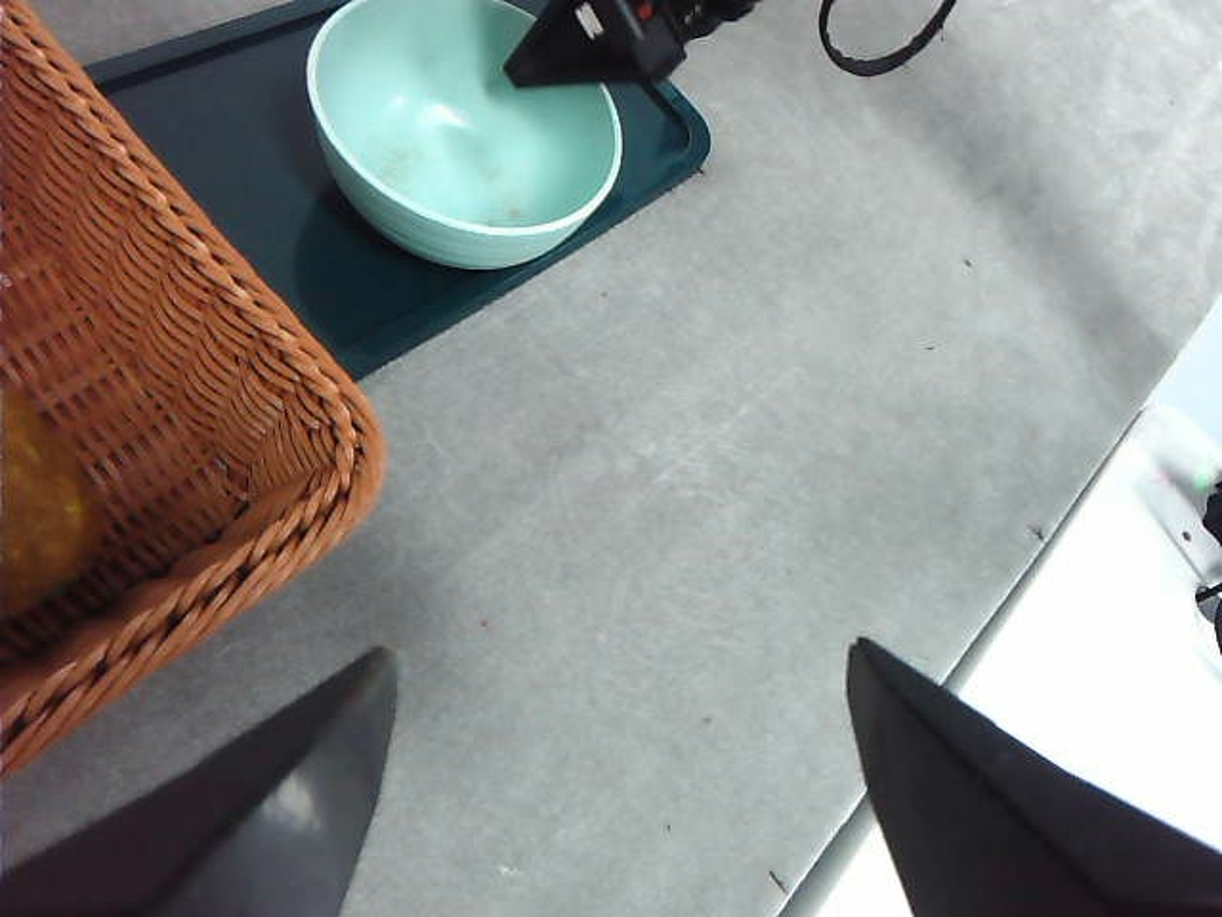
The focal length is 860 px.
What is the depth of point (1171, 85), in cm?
67.1
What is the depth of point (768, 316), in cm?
42.7
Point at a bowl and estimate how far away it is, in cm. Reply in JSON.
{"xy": [478, 170], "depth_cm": 39.1}
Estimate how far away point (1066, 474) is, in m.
0.46
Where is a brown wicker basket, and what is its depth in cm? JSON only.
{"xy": [226, 444], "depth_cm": 29.2}
